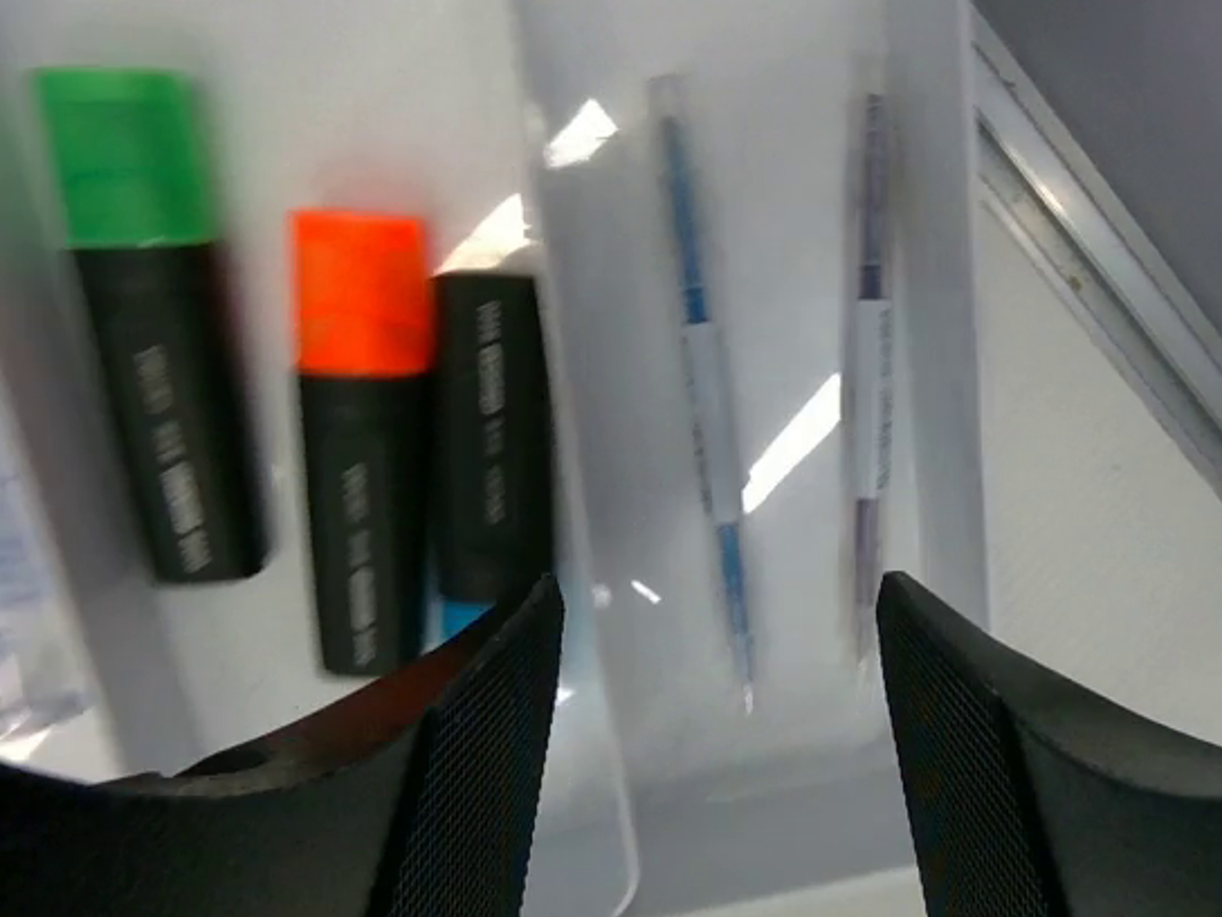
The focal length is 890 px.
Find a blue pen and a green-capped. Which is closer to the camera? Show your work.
Blue pen: pixel (701, 387), depth ≈ 21.4 cm
Green-capped: pixel (147, 320), depth ≈ 17.5 cm
Compare the depths: 17.5 < 21.4
Answer: green-capped
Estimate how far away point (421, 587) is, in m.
0.20
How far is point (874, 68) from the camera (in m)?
0.20
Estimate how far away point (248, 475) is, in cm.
19.4
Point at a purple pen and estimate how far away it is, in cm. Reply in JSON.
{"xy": [865, 342], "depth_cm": 21.6}
